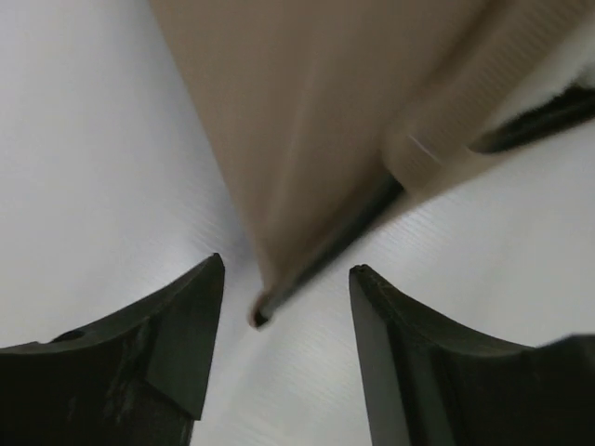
At what distance from the camera does the spot at [101, 303] appear? Answer: 23.3 centimetres
Say the depth of the spot at [125, 188]. Answer: 23.7 centimetres
How far away from the viewer does the spot at [214, 392] sit? Answer: 24.3 centimetres
Tell me the distance between the camera and the spot at [152, 52]. Answer: 24.3 centimetres
If you stretched a string from the spot at [178, 157] straight to the spot at [455, 282], how long would it be? Answer: 22.1 centimetres
For the spot at [89, 91] and the spot at [455, 282], whose distance to the camera is larger? Answer: the spot at [455, 282]
Give me the range from the camera to the spot at [178, 157]. Answer: 24.4 centimetres
